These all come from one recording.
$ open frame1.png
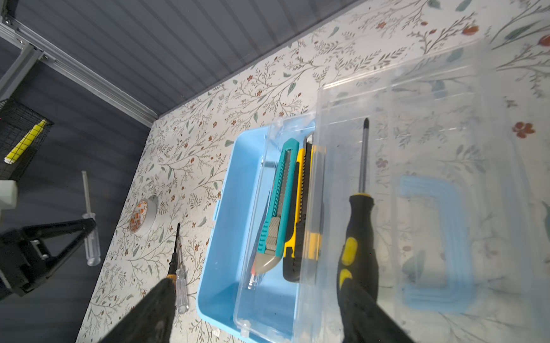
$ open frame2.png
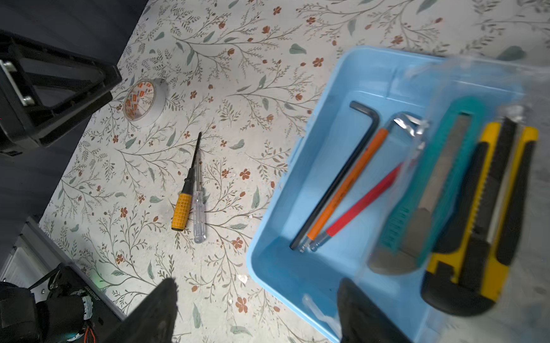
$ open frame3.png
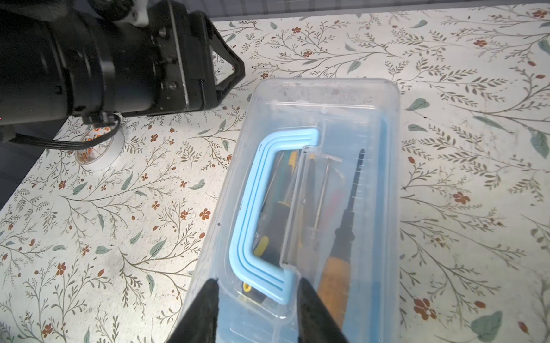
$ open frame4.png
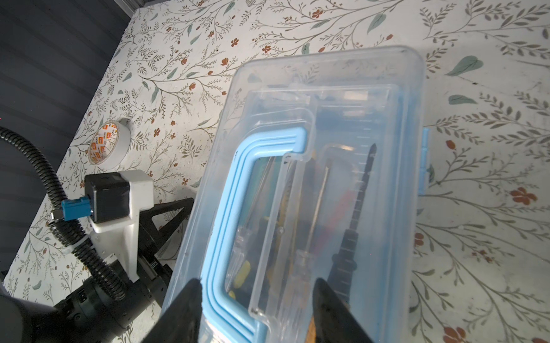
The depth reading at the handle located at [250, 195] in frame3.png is 18.1 centimetres.
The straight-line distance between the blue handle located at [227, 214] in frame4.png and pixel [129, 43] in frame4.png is 61.1 centimetres.
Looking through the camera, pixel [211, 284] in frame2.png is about 30.3 centimetres away.
